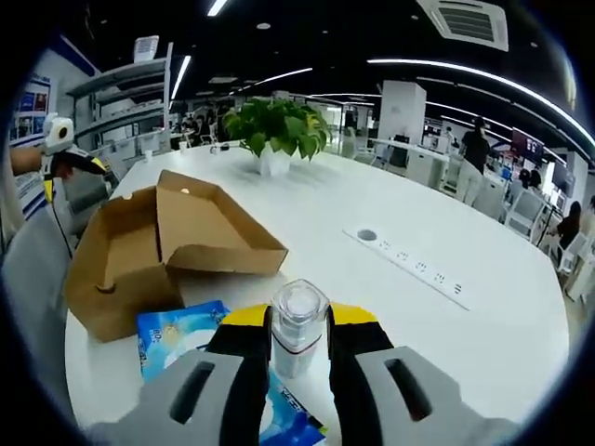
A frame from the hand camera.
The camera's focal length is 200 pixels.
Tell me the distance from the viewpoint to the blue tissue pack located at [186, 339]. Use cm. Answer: 13.5
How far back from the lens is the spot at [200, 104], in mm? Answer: 5131
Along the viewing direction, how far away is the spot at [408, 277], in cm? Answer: 27.3
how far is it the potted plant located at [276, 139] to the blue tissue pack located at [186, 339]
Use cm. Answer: 55.8
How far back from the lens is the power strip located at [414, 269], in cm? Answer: 28.8
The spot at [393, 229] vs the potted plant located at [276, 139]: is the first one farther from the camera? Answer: nope
